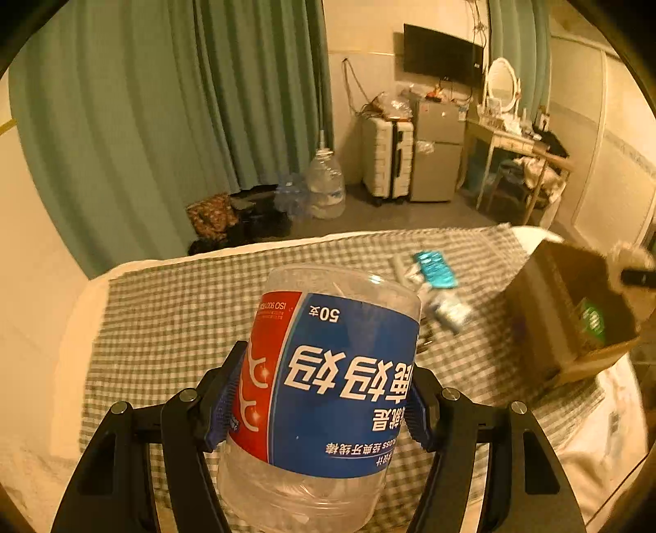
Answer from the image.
Find the blue-and-red label and give the pixel.
x=328, y=390
Where in the image can you see the grey-and-white checked cloth?
x=172, y=312
